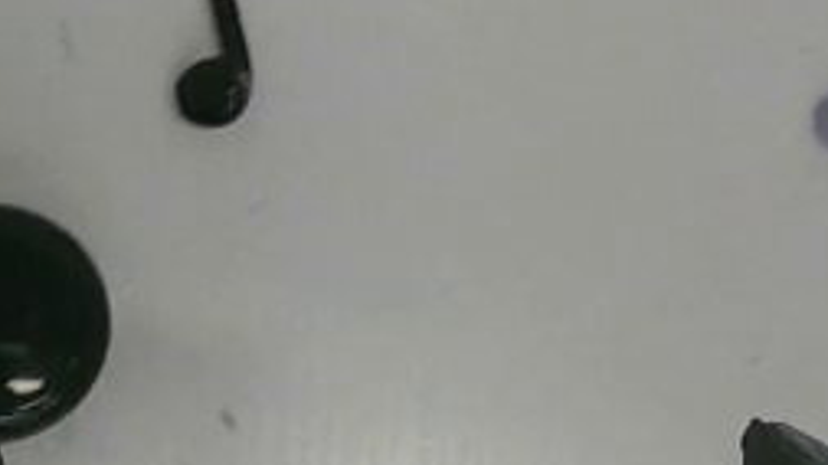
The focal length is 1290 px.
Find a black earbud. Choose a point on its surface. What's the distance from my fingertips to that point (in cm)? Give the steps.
Where the fingertips would meet: at (355, 447), depth ≈ 14.9 cm
Black earbud: at (211, 90), depth ≈ 28.4 cm
Ahead = object depth - fingertip depth = 28.4 - 14.9 = 13.5 cm
Right of the fingertips ≈ -3.2 cm
Down from the fingertips ≈ -6.3 cm
Total distance = √(ahead² + right² + down²) = √(13.5² + (-3.2)² + (-6.3)²) = 15.2 cm
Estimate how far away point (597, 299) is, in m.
0.313
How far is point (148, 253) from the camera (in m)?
0.282
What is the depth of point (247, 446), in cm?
28.5
